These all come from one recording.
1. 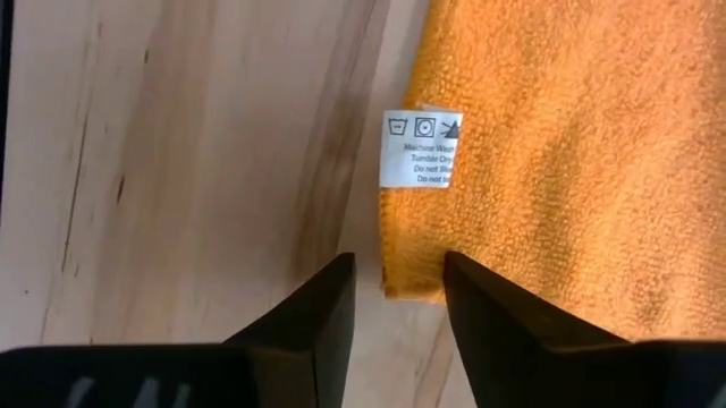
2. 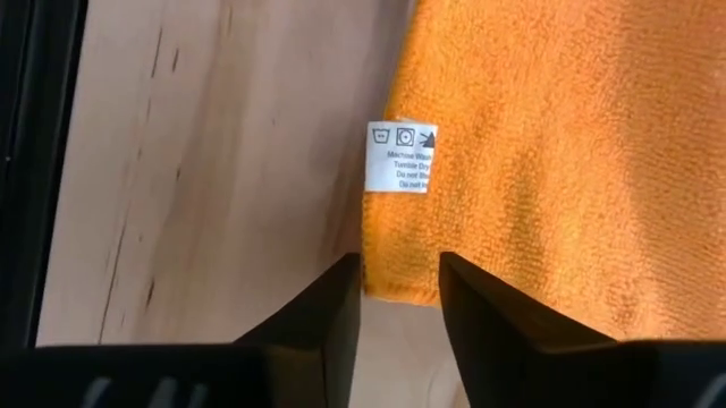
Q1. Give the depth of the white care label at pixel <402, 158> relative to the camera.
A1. 10.2 centimeters

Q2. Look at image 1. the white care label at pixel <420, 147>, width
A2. 2.1 centimeters

